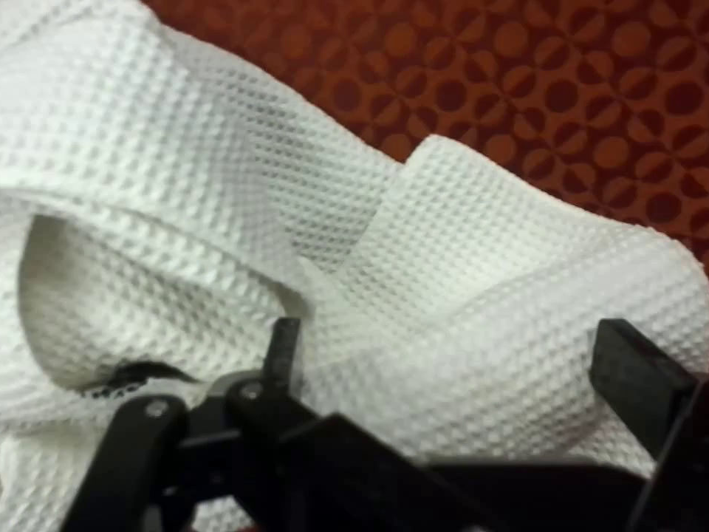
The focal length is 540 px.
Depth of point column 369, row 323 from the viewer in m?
About 0.203 m

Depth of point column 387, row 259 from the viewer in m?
About 0.215 m

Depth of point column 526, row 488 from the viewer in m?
About 0.090 m

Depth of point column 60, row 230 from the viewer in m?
About 0.147 m

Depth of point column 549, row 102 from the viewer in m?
About 0.215 m

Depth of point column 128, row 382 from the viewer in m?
About 0.160 m

